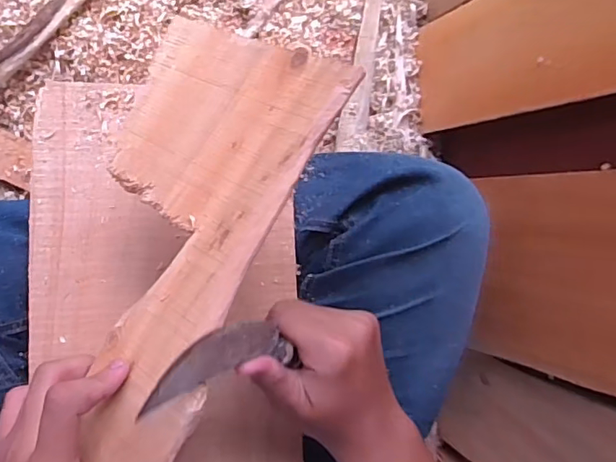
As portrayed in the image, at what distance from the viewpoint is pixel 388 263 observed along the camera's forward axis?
0.419 metres

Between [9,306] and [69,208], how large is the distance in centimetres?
8.3

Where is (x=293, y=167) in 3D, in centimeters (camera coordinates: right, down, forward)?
(-0.8, -3.1, 25.8)

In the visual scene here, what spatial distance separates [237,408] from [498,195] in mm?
301

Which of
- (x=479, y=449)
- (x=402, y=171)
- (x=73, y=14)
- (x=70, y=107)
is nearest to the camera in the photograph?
(x=70, y=107)

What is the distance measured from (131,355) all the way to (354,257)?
203mm

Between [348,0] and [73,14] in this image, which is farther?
[348,0]

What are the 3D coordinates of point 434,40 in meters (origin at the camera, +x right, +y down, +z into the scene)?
(0.128, -0.201, 0.592)

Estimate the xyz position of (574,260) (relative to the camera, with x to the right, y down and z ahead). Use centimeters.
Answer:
(20.0, 2.3, 44.7)

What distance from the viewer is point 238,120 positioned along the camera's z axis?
0.273m

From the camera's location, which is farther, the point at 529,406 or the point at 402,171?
the point at 529,406

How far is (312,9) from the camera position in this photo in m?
0.585

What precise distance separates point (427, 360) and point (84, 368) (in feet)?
0.906

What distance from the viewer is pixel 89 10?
0.513 meters

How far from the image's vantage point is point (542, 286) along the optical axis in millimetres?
476

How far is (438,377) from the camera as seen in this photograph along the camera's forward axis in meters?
0.454

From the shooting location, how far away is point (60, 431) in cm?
23.1

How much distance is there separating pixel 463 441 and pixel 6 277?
503 mm

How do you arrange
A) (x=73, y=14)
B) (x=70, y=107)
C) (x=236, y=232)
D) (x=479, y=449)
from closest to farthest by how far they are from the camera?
(x=236, y=232)
(x=70, y=107)
(x=73, y=14)
(x=479, y=449)

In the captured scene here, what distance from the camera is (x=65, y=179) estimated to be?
0.358 m

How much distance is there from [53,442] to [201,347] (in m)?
0.084

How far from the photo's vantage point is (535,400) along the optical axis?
50.6 centimetres

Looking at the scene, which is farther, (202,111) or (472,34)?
(472,34)
